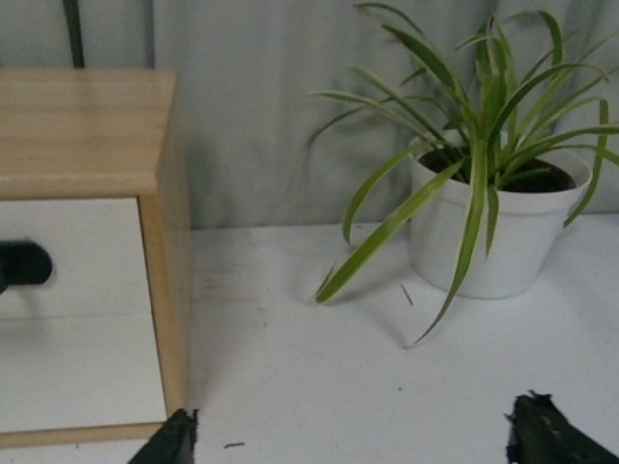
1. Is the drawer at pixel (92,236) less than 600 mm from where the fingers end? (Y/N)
Y
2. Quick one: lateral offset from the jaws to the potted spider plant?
Right 168 mm
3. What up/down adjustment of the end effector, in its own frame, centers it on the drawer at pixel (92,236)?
Down 58 mm
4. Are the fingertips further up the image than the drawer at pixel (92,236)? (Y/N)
N
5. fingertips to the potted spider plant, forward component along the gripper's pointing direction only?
355 mm
